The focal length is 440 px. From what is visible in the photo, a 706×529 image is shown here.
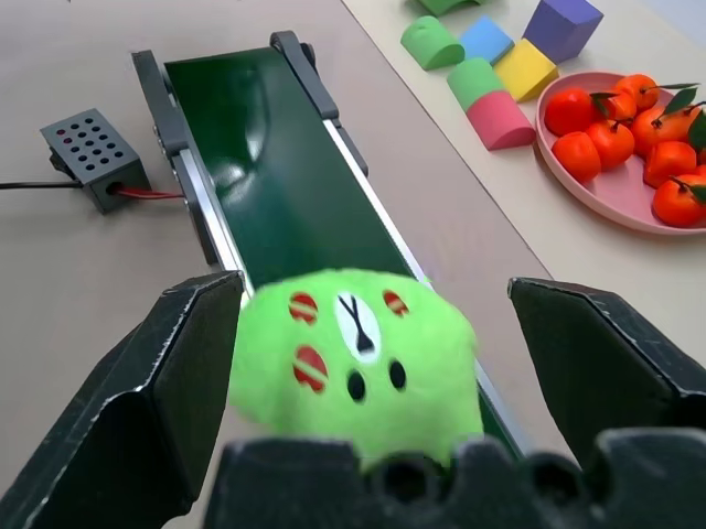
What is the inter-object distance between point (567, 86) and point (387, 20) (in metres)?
0.195

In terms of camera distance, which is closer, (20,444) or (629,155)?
(20,444)

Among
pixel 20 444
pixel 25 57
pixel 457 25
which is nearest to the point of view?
pixel 20 444

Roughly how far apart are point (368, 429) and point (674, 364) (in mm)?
95

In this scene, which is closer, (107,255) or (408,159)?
(107,255)

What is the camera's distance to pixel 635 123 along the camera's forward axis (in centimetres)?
38.1

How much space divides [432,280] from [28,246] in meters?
0.266

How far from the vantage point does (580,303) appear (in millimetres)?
76

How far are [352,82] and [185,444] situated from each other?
39.2cm

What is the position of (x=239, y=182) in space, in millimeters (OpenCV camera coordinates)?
(-60, -45, 247)

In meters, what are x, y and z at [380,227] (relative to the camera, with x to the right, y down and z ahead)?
(0.019, -0.020, 0.245)

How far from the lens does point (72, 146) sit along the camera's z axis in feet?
0.938

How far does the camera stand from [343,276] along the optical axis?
0.173 metres

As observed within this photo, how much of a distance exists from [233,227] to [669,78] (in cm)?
50.8

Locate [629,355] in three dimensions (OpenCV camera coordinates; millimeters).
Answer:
(42, 14, 65)

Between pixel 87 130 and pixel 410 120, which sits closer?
pixel 87 130

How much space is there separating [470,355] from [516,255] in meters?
0.194

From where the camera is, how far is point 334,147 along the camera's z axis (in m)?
0.272

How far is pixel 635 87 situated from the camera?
0.396m

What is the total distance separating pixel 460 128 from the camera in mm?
393

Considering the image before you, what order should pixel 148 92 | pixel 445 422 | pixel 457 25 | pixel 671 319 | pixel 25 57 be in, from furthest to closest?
pixel 457 25, pixel 25 57, pixel 671 319, pixel 148 92, pixel 445 422

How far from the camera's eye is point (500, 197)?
1.174 feet

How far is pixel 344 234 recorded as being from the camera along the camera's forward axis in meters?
0.239
